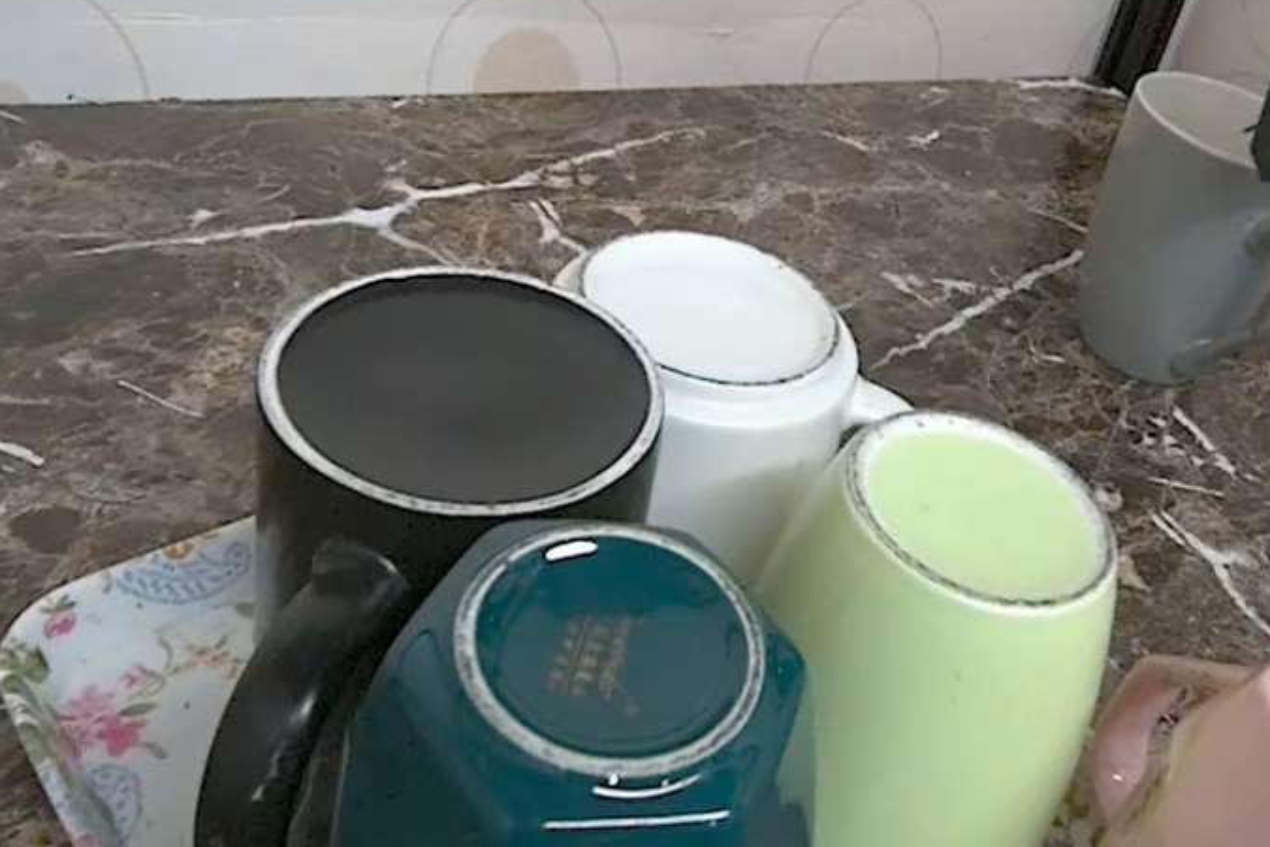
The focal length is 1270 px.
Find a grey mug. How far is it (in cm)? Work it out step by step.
Position in the image: (1208, 260)
Edges: (1178, 380), (1249, 93)
Size in pixels = sqrt((1249 - 1178)^2 + (380 - 93)^2) = 296 px
Actual size: about 11.6 cm
Depth = focal length * actual size / size in pixels = 1270 * 11.6 / 296 = 49.8 cm
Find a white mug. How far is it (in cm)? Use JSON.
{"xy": [732, 322], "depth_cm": 32.5}
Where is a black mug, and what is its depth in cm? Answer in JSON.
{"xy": [456, 401], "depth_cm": 25.1}
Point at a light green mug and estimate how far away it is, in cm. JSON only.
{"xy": [932, 580], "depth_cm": 23.2}
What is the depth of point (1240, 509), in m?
0.475
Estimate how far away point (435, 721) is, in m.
0.176
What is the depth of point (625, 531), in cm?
20.7
